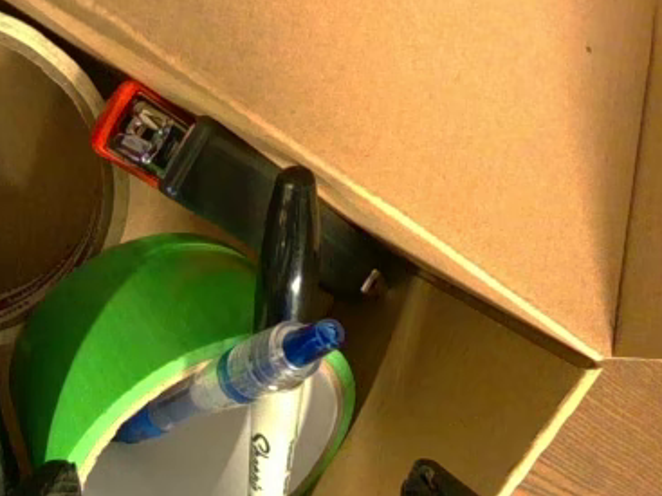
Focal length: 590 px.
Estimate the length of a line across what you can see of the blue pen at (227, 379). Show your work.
Physical span: about 1.1 cm
Edges: (218, 357), (238, 405)
Apparent span = sqrt((238 - 218)^2 + (405 - 357)^2) = 52 px
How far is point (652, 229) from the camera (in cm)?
13.7
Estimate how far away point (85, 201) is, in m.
0.180
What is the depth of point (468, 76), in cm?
11.4
